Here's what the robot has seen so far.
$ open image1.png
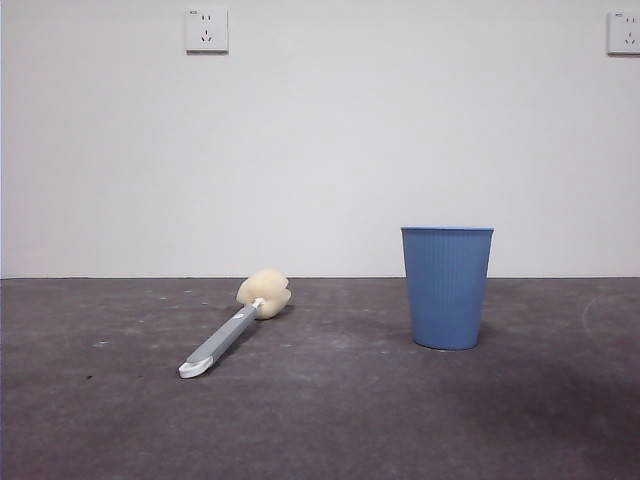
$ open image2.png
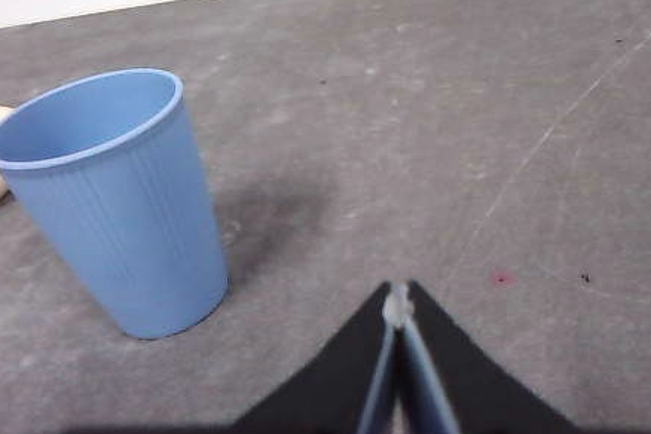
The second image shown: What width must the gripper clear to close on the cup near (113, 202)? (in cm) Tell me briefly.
Just about 6.9 centimeters.
